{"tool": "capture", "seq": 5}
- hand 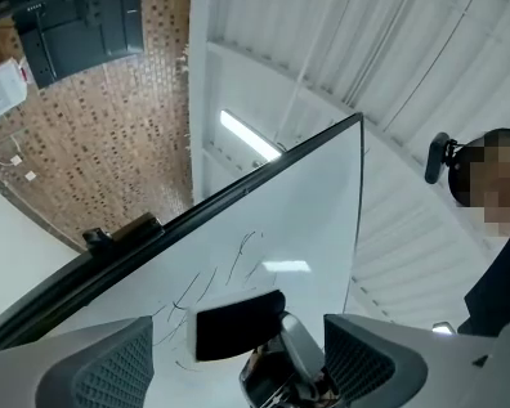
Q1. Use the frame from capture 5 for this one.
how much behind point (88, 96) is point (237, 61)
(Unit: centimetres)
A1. 45 cm

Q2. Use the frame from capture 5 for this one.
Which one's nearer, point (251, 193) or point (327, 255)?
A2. point (251, 193)

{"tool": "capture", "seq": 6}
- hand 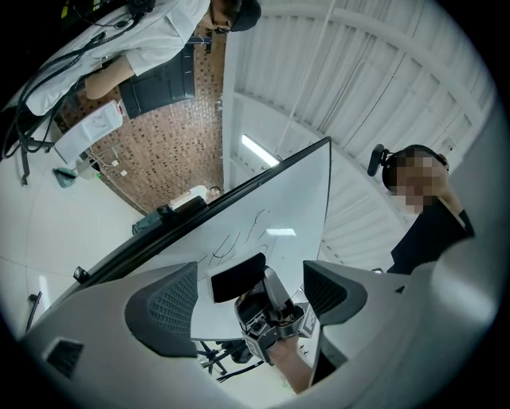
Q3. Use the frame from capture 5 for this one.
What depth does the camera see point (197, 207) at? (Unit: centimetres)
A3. 21 cm

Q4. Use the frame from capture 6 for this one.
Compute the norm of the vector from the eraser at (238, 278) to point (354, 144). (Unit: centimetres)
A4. 184 cm

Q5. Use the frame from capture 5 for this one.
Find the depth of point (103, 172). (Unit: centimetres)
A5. 205 cm

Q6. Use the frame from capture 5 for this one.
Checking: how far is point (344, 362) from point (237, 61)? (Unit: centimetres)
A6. 240 cm

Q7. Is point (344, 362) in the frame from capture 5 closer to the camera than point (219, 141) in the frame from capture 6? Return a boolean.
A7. true

